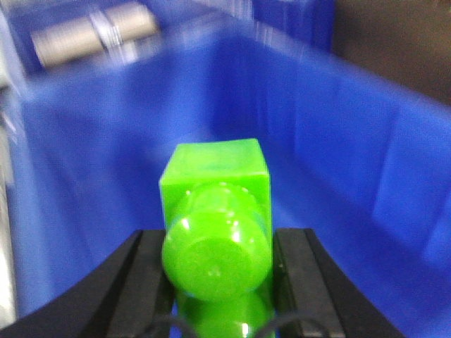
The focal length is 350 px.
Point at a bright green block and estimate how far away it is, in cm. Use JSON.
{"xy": [215, 183], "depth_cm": 10.1}
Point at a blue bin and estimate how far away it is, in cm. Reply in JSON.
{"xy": [356, 144], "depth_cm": 37.4}
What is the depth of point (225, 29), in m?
0.464
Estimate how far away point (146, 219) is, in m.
0.429
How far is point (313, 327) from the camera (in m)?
0.069
